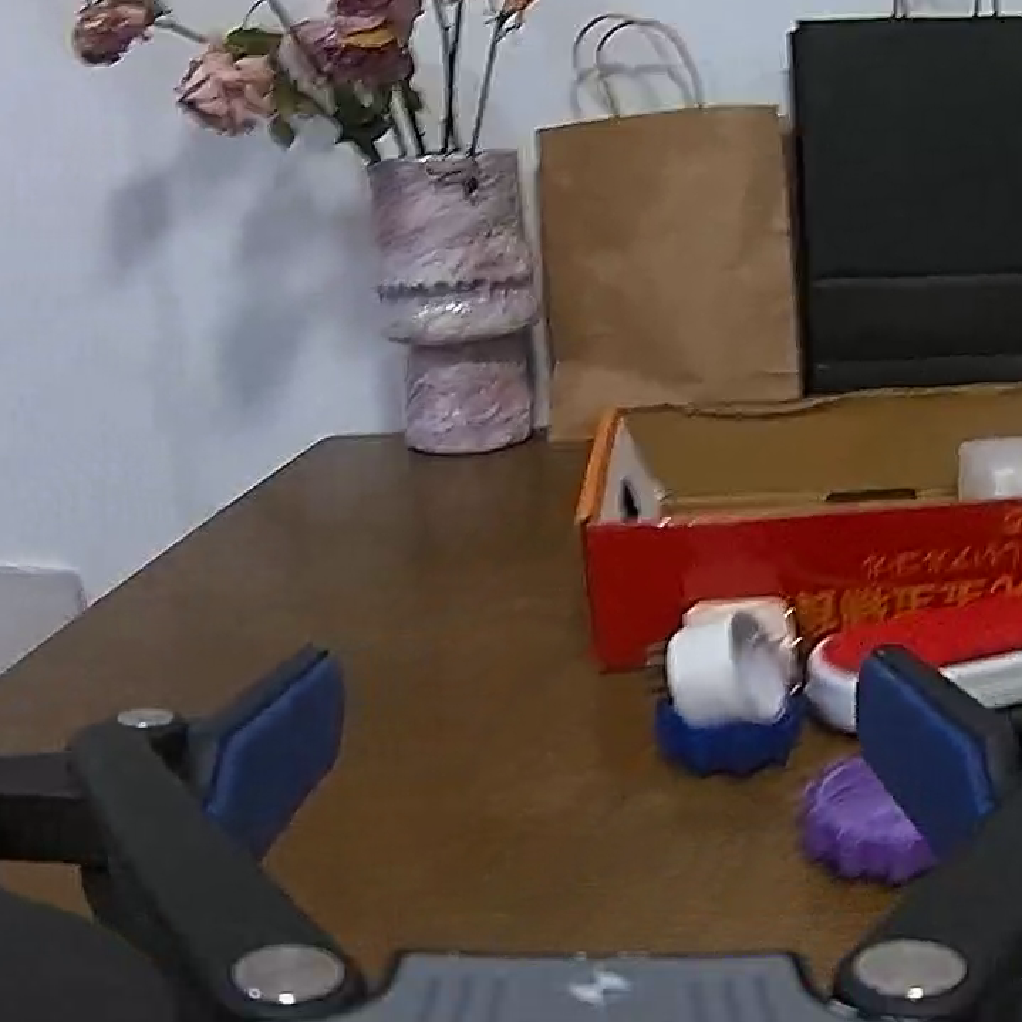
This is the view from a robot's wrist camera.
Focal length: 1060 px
### Is a leftward sweep from the image centre the one that risks meeting the white tape roll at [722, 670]?
no

### Which half of the picture (right or left) would you mask so that the purple lid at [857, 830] stays visible?
left

### For someone being photographed and looking back at this camera, is the white tape roll on their left or right?
left

